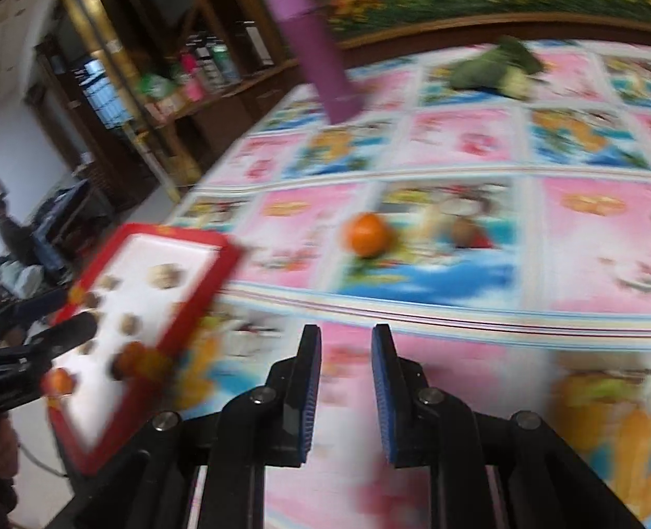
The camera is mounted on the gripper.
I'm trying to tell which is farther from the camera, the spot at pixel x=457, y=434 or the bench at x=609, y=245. the bench at x=609, y=245
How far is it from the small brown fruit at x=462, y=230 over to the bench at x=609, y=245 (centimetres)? 11.0 centimetres
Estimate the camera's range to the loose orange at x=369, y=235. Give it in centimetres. 21.9 centimetres
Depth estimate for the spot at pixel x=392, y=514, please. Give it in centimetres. 11.9 centimetres
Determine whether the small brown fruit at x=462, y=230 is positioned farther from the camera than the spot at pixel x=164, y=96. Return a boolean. false
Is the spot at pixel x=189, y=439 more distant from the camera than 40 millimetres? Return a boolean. true
